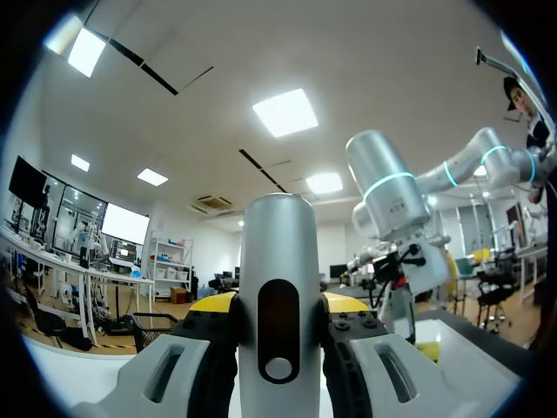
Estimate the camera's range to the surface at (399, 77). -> ~1.21 m
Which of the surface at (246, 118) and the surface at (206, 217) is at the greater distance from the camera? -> the surface at (206, 217)
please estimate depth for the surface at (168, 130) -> ~1.98 m
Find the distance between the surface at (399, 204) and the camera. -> ~0.22 m
